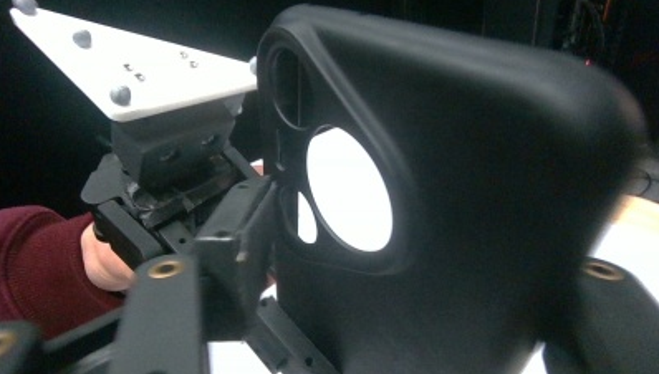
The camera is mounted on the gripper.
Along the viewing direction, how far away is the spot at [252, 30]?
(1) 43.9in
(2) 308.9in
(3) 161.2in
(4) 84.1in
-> (1)
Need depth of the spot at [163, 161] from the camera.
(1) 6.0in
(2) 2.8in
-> (1)
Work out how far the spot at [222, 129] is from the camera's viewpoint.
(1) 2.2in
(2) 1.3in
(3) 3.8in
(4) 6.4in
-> (4)
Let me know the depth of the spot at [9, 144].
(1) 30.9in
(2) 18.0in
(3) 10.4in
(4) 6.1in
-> (1)
